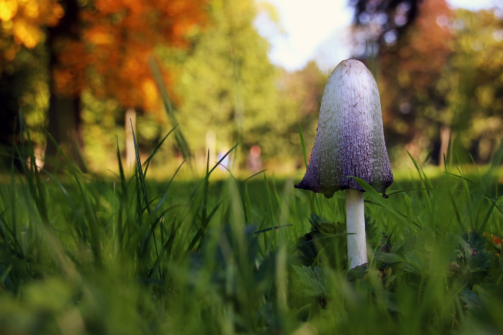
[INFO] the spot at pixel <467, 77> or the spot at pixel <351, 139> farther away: the spot at pixel <351, 139>
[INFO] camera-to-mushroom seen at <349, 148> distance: 37 centimeters
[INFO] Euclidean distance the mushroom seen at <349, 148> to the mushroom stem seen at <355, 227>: 5 centimeters
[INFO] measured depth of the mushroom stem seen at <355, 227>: 36 centimeters
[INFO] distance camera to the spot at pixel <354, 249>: 37 centimeters
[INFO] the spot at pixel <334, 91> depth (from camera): 37 centimeters
